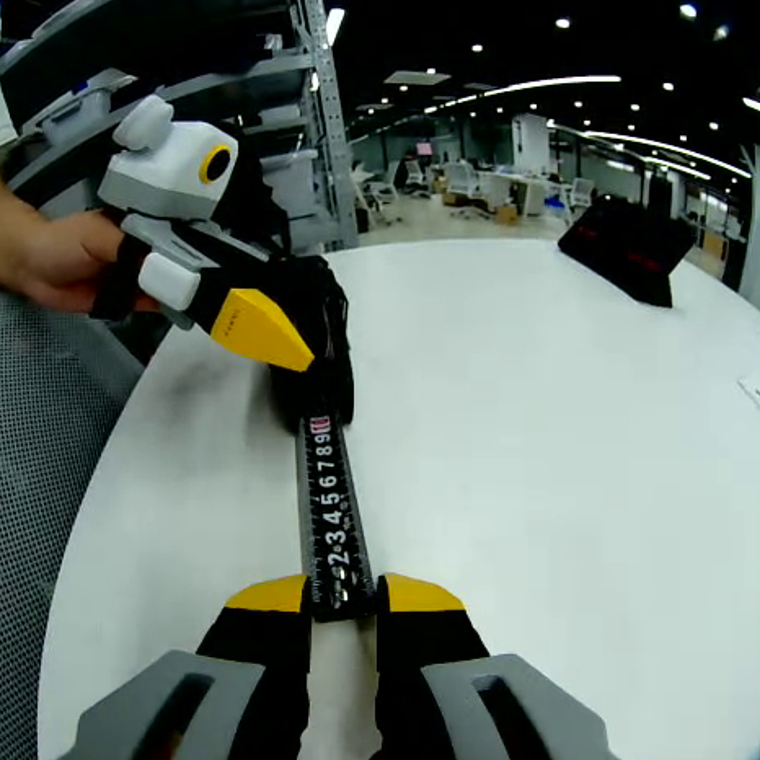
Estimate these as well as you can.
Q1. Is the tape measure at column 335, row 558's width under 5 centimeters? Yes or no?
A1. yes

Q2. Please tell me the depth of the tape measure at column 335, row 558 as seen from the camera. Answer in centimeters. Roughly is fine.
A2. 12

